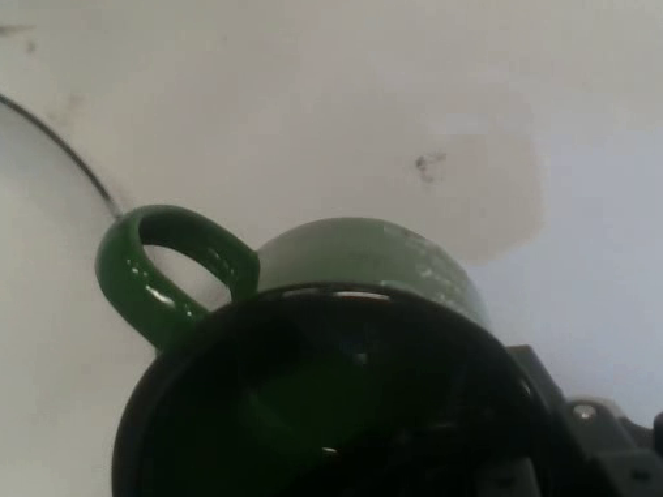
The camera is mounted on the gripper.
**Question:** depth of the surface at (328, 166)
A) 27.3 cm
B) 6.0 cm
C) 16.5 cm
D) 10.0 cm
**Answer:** A

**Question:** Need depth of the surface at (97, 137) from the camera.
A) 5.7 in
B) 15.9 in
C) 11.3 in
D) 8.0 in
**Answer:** C

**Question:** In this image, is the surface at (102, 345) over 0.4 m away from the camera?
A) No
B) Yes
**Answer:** A

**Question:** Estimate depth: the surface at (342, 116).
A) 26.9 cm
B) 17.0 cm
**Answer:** A

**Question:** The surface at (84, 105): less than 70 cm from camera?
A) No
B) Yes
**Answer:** B

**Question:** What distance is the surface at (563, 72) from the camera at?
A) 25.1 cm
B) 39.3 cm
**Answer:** A

